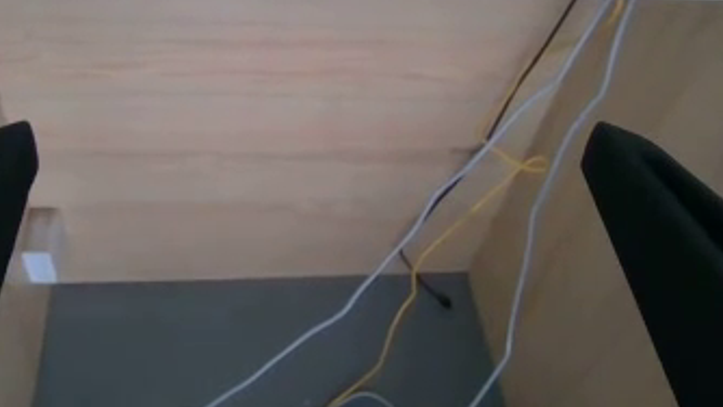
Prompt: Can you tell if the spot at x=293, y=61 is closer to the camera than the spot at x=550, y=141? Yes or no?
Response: Yes.

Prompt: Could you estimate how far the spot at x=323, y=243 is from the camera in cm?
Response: 116.1 cm.

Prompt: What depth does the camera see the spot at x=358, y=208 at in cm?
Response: 110.7 cm.

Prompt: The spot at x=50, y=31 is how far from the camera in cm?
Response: 74.4 cm.

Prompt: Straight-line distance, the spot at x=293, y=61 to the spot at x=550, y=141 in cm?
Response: 37.3 cm.

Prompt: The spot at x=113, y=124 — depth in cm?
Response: 87.2 cm.

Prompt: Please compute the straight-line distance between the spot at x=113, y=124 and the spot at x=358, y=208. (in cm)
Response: 40.1 cm.

